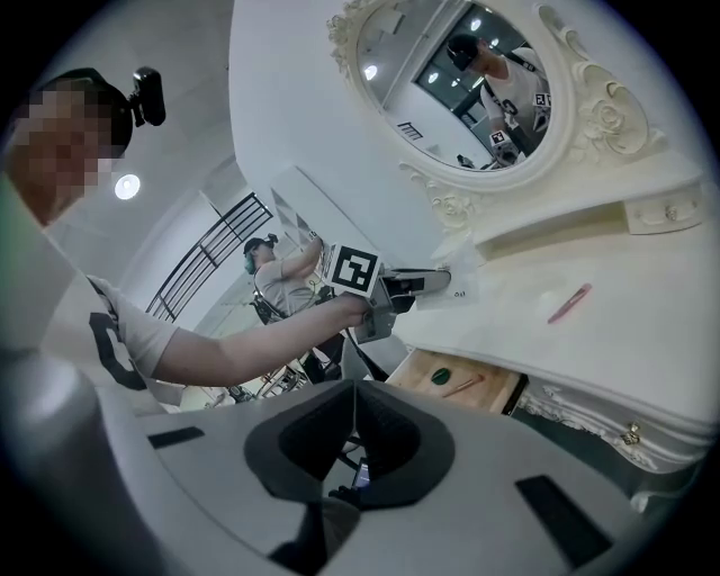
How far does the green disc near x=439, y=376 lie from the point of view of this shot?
About 436 millimeters

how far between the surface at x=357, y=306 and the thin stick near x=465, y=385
About 358 millimeters

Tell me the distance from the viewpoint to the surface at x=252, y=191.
About 3070 millimeters

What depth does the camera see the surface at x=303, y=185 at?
About 1103 millimeters

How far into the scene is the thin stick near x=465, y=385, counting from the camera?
About 358 millimeters

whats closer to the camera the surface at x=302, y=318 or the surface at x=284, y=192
The surface at x=302, y=318

